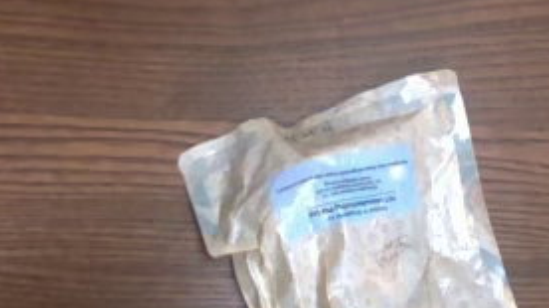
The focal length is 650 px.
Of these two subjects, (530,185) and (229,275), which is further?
(530,185)

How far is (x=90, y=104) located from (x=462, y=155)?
0.190 m

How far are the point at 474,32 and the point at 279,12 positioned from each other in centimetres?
11.0

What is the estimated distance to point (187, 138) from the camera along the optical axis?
33.6 cm

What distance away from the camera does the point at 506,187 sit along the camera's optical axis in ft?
1.130

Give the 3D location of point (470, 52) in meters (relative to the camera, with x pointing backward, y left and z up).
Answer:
(-0.359, -0.110, 0.057)

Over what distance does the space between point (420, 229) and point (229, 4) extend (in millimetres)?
154

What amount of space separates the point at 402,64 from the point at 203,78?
0.107 metres

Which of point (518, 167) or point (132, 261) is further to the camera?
point (518, 167)

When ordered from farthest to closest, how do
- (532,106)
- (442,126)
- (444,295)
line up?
(532,106) > (442,126) > (444,295)

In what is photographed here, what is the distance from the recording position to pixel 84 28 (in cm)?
34.4

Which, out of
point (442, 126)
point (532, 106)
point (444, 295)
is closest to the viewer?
point (444, 295)

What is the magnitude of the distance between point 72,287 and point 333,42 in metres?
0.182

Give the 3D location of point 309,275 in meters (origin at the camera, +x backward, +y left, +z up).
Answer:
(-0.296, -0.017, -0.056)

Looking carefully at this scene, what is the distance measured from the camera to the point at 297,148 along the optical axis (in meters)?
0.315

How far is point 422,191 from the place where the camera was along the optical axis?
319 mm

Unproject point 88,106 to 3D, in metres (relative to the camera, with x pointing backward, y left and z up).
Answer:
(-0.336, 0.091, 0.023)

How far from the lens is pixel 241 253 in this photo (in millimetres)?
309

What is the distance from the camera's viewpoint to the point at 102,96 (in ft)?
1.107

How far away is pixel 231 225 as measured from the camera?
30.8cm

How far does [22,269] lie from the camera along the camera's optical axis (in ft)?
1.041

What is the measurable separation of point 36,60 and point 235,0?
4.09 inches
